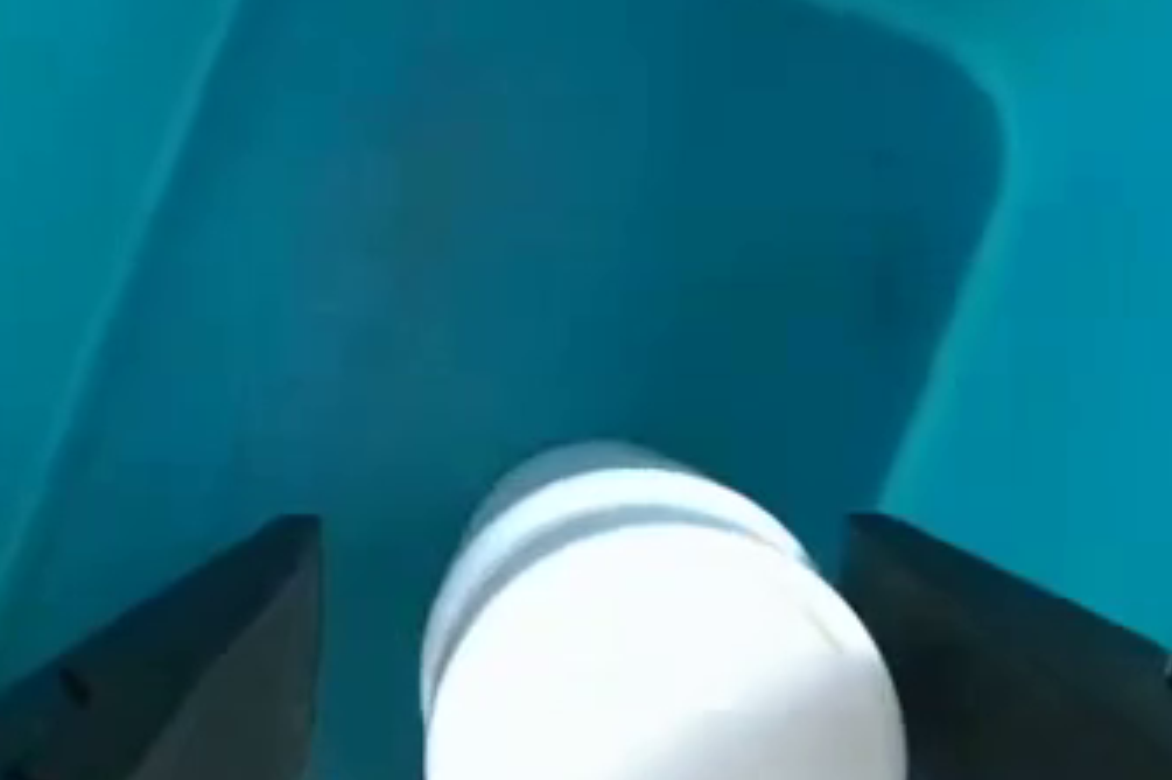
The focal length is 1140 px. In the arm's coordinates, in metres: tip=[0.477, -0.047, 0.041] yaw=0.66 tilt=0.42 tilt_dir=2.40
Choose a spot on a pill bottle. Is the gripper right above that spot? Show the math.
Pill bottle: at (655, 750)
Where the gripper would land: (609, 574)
Gap right in the image ≈ 0.003 m
Gap up in the image ≈ -0.010 m
Image right, in the arm's axes = (cos(yaw), sin(yaw)) = (cos(0.66), sin(0.66)) = (0.790, 0.613)
Image up, in the arm's axes = (-sin(yaw), cos(yaw)) = (-0.613, 0.790)
Move = gap right × image right + gap up × image up = 0.003 × (0.790, 0.613) + (-0.010) × (-0.613, 0.790) = (0.009, -0.006) m
New position = tip + move = (0.477, -0.047) + (0.009, -0.006) = (0.486, -0.053) m
Length of the move = √(0.009² + (-0.006)²) = 0.011 m
Lined up (within 0.02 m)? 0.011 < 0.02, so yes
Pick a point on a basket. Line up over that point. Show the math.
Basket: at (92, 285)
Where the gripper would land: (609, 574)
Gap right in the image ≈ -0.070 m
Gap up in the image ≈ 0.034 m
Image right, in the arm's axes = (cos(yaw), sin(yaw)) = (cos(0.66), sin(0.66)) = (0.790, 0.613)
Image up, in the arm's axes = (-sin(yaw), cos(yaw)) = (-0.613, 0.790)
Move = gap right × image right + gap up × image up = -0.070 × (0.790, 0.613) + 0.034 × (-0.613, 0.790) = (-0.076, -0.016) m
New position = tip + move = (0.477, -0.047) + (-0.076, -0.016) = (0.401, -0.063) m
Length of the move = √((-0.076)² + (-0.016)²) = 0.078 m
Lined up before the move (within 0.02 m)? 0.078 ≥ 0.02, so no
